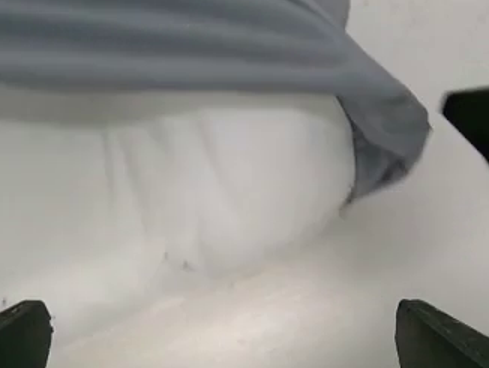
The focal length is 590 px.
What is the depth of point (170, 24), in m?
0.29
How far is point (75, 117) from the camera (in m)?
0.31
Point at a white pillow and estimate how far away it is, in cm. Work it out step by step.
Location: (132, 196)
Opposite edges: (17, 89), (69, 339)
Apparent size = √((69 - 17)² + (339 - 89)²) = 255 px
Actual size ≈ 13.5 cm
Distance = focal length · actual size / apparent size = 590 · 13.5 / 255 = 31.2 cm
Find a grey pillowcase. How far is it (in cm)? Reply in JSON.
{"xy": [57, 0], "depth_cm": 27.8}
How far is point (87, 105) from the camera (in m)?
0.31
